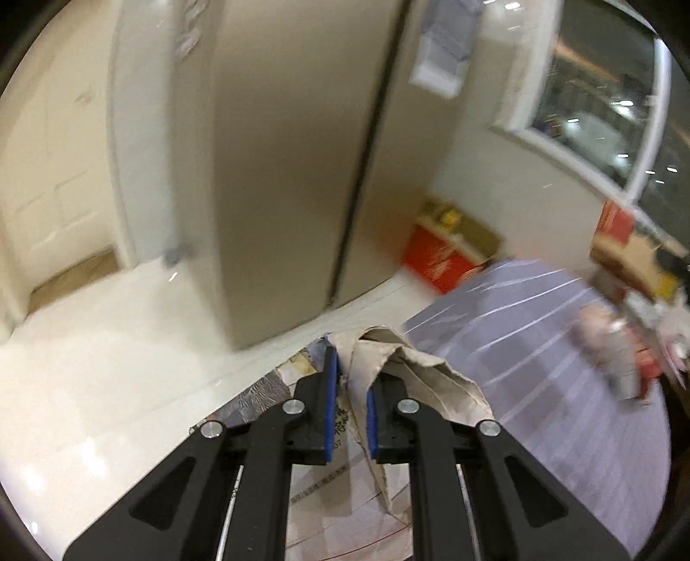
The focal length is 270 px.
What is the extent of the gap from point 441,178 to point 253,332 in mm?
1282

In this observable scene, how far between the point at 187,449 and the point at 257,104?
56.2 cm

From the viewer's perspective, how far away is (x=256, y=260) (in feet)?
2.293

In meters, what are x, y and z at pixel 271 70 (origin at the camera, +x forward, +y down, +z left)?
(0.374, -0.424, 0.148)

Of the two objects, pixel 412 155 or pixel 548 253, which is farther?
pixel 548 253

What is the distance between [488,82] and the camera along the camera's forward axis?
925 millimetres

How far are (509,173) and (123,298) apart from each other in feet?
6.535

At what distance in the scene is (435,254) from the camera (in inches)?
51.47

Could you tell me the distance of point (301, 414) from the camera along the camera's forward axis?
70 mm

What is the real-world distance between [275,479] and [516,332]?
0.277 metres

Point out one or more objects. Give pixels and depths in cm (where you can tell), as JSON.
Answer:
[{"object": "round checked table", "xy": [538, 345], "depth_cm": 23.4}, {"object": "red cardboard box", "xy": [443, 254], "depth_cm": 126.8}, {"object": "tall beige fridge", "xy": [293, 172], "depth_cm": 59.2}, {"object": "window", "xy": [603, 107]}]

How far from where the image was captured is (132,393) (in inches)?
25.99

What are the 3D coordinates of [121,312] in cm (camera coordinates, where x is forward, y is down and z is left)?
(87.4, 10.8, 102.2)

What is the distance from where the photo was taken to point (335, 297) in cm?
112.3

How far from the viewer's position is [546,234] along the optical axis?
1033 mm

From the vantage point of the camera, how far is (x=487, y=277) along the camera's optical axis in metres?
0.315

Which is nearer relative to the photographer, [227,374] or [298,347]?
[227,374]

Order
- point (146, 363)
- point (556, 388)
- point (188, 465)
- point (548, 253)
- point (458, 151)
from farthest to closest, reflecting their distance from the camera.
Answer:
point (458, 151)
point (548, 253)
point (146, 363)
point (556, 388)
point (188, 465)
